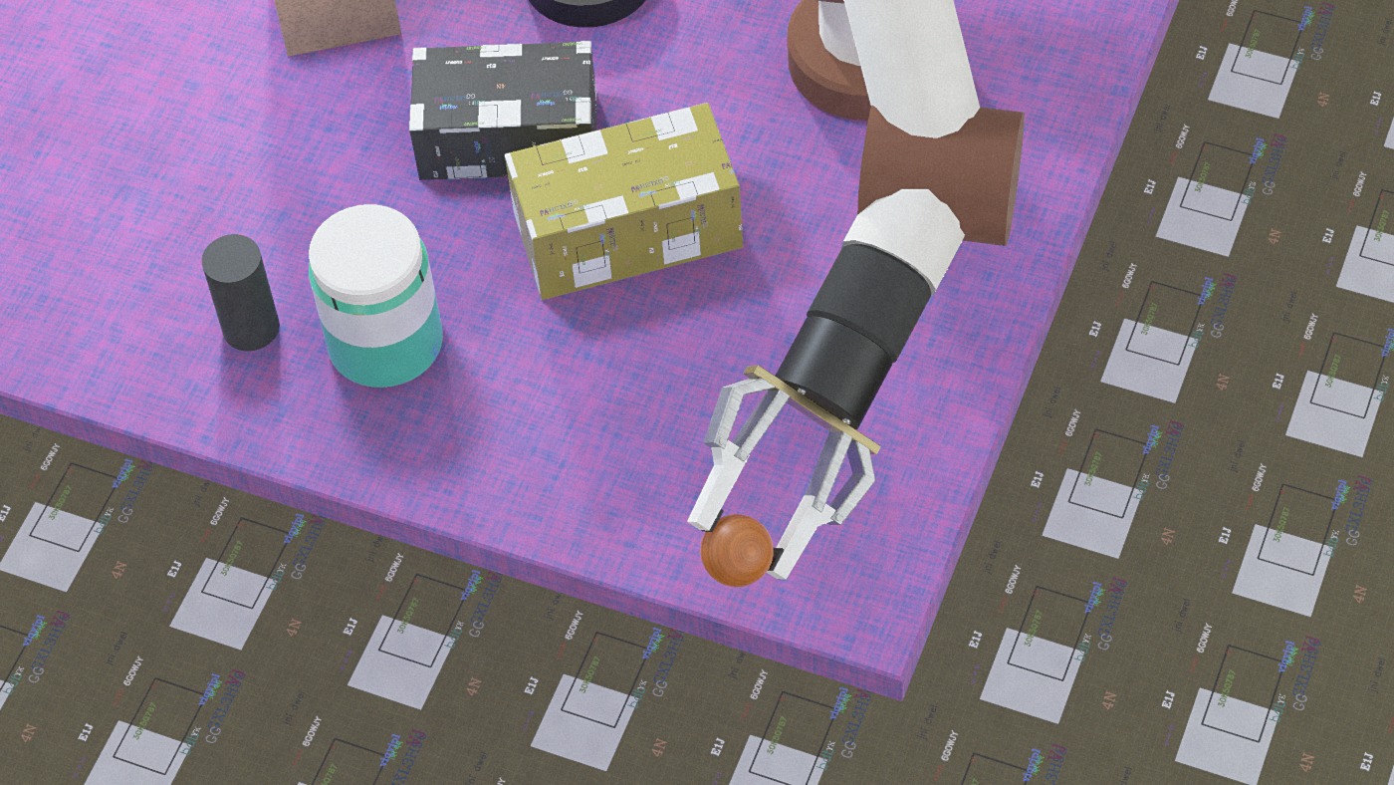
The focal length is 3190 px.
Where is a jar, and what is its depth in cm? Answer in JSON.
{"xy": [374, 296], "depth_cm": 199.5}
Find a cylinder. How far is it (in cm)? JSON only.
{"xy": [240, 292], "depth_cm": 204.7}
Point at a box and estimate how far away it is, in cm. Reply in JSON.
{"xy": [625, 200], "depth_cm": 206.8}
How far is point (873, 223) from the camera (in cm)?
189.0
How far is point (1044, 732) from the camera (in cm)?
281.4
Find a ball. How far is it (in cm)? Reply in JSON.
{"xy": [737, 551], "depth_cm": 184.4}
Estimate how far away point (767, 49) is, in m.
2.222
